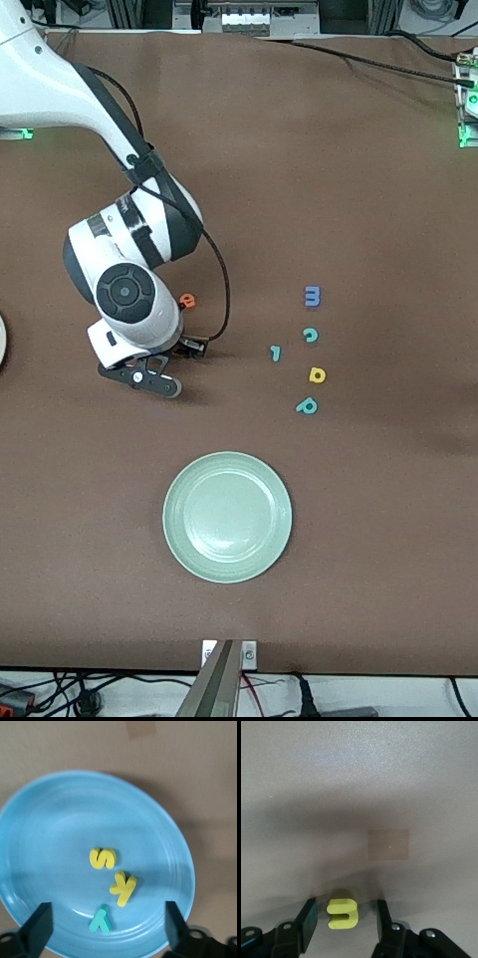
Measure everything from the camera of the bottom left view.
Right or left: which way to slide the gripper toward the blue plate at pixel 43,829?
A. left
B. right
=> A. left
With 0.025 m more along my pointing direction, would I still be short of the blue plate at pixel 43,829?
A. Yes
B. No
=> A. Yes
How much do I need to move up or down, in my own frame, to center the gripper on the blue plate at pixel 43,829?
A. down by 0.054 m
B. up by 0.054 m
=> B. up by 0.054 m
